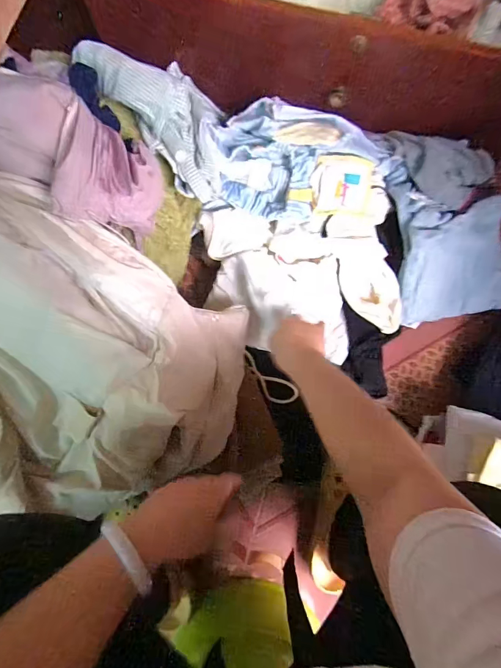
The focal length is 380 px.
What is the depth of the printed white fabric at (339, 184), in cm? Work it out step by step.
Edges: (311, 184), (372, 184)
Physical size ≈ 9.7 cm
Size in the image = 372 − 311 = 61 px
Distance from the camera = focal length × physical size / size in the image = 380 × 9.7 / 61 = 60.4 cm
